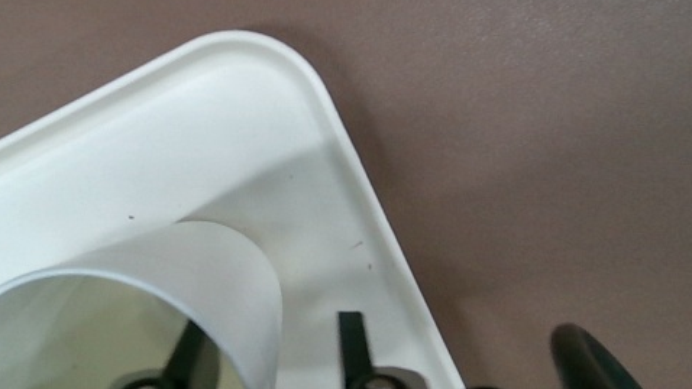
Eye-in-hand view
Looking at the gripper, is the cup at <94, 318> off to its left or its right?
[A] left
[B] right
A
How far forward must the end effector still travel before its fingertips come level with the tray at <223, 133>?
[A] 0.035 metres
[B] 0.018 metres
A
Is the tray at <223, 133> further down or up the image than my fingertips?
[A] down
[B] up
B
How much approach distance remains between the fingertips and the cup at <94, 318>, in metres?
0.017 metres.
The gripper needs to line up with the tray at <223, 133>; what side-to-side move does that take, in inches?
Left: 0.7 inches.
